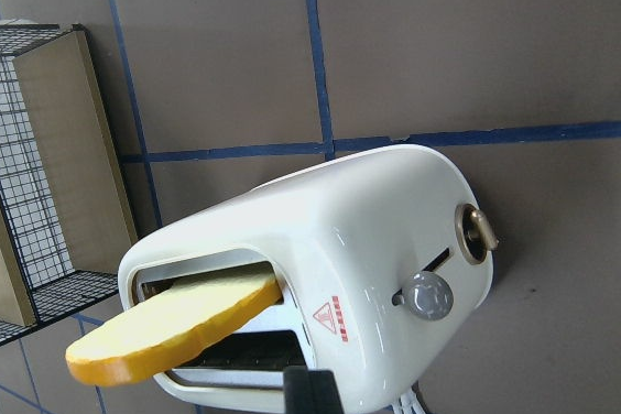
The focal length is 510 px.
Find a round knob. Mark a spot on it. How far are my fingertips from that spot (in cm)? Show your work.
Where the fingertips would meet: pixel (308, 401), depth ≈ 16.0 cm
Round knob: pixel (428, 298), depth ≈ 24.3 cm
Forward = object depth − fingertip depth = 24.3 − 16.0 = 8.3 cm
Right of the fingertips ≈ 6.3 cm
Down from the fingertips ≈ -1.9 cm
Distance = √(forward² + right² + down²) = √(8.3² + 6.3² + (-1.9)²) = 10.6 cm
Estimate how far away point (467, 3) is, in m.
0.331
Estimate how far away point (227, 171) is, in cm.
50.4
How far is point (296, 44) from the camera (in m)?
0.415
